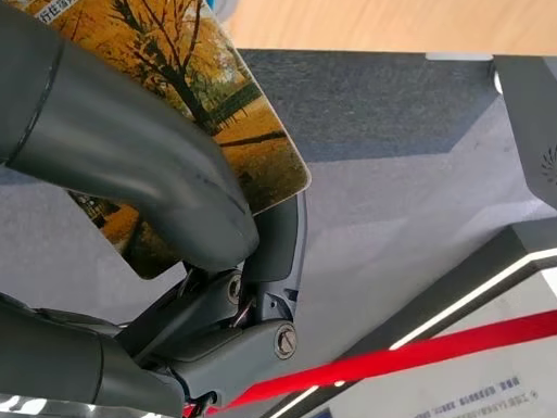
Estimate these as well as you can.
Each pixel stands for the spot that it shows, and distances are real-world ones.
line length the spot at (539, 136) to the spot at (459, 395)	3.2 m
the spot at (104, 278) camera distance	2.2 m
the spot at (459, 395) depth value	3.8 m
the spot at (417, 41) depth (from camera)	0.3 m
